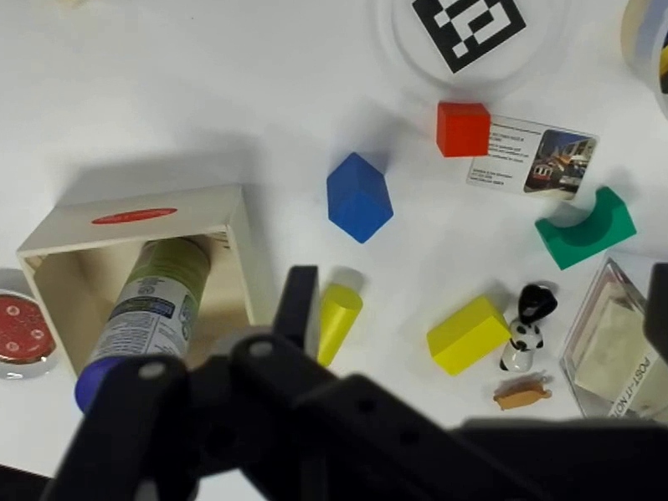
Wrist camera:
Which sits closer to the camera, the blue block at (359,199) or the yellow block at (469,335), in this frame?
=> blue block
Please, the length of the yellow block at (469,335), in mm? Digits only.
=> 65
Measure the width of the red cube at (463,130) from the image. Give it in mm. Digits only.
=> 35
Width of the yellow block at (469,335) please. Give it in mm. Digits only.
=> 41
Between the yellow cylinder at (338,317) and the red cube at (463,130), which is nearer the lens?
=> red cube
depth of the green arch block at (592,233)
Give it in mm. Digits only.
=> 451
